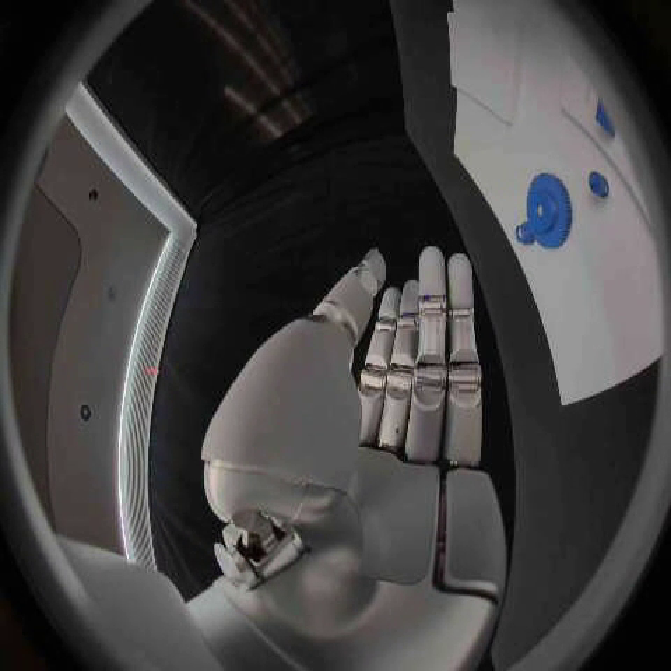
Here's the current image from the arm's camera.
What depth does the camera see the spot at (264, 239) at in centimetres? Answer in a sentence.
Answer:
Its depth is about 94.2 centimeters.
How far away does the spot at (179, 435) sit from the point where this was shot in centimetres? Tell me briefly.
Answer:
85.4 centimeters.
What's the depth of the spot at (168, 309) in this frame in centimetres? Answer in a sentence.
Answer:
I'd say 119.0 centimeters.
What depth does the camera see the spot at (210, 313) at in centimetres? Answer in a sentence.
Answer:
It's about 97.4 centimeters away.
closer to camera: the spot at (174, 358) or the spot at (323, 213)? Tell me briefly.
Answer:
Should be the spot at (323, 213).
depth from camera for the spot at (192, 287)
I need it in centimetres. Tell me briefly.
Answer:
115.5 centimeters.
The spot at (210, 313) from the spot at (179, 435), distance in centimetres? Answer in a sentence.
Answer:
They're about 63.6 centimeters apart.
